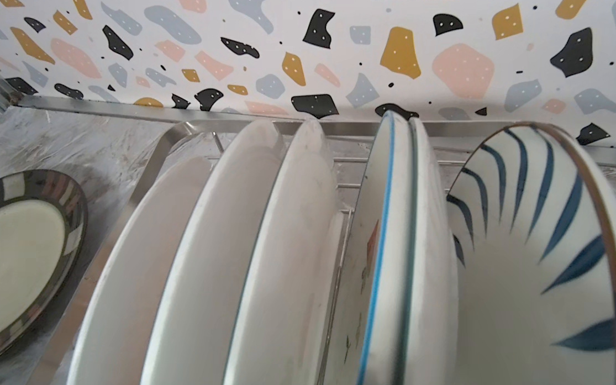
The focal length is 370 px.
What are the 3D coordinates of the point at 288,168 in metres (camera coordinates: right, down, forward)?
(-0.007, -0.008, 0.141)

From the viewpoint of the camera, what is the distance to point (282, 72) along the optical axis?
1.423 ft

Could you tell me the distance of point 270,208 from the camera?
12.8cm

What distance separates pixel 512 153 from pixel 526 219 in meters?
0.036

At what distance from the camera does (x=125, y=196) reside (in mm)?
448

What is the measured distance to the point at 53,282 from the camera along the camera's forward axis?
0.373m

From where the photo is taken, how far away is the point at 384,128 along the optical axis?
0.158m

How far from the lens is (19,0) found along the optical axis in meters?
0.481

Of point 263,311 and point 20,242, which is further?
point 20,242

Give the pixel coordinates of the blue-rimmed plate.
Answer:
(366,282)

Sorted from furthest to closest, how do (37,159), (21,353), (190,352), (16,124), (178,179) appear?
1. (16,124)
2. (37,159)
3. (21,353)
4. (178,179)
5. (190,352)

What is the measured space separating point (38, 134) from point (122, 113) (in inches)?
4.47

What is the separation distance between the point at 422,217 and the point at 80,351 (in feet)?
0.468

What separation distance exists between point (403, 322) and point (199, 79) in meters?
0.456

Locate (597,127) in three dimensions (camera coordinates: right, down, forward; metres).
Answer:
(0.290, -0.061, 0.342)

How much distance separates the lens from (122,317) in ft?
0.548

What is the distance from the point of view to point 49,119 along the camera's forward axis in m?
0.575

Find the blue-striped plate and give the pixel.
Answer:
(541, 299)

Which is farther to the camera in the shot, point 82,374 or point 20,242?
point 20,242
